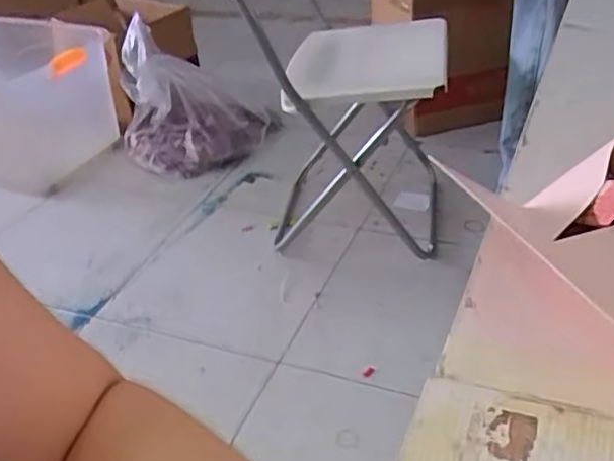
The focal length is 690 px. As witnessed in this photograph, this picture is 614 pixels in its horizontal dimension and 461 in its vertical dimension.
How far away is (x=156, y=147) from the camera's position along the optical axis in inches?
76.79

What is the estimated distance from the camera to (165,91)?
199.2cm

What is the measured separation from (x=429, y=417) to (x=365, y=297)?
113.2 cm

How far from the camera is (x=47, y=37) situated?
2.23 meters

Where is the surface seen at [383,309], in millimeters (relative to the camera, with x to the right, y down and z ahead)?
(156, 160, 1404)

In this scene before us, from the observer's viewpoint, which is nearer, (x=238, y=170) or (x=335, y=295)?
(x=335, y=295)

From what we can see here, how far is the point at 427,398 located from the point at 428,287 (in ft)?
3.80

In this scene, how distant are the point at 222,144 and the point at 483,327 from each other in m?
1.57

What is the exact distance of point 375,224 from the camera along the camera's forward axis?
5.259 feet

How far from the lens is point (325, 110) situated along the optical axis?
1400 mm

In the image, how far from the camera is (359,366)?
1317 mm

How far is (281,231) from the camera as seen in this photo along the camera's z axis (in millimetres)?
1696

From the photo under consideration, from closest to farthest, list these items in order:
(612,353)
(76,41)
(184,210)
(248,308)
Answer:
(612,353) → (248,308) → (184,210) → (76,41)

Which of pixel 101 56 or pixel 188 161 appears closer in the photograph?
pixel 188 161

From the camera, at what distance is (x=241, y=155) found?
75.54 inches

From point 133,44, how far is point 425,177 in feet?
2.90

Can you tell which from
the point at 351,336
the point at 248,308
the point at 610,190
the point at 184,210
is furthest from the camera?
the point at 184,210

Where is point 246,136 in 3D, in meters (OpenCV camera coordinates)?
(-0.171, -0.267, 1.935)

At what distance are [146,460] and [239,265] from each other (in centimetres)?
137.6

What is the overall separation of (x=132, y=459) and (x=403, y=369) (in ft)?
3.36

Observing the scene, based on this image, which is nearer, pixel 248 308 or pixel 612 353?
pixel 612 353

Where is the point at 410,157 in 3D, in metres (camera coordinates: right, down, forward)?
(0.277, -0.195, 1.815)

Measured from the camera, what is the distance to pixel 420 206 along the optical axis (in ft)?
5.34
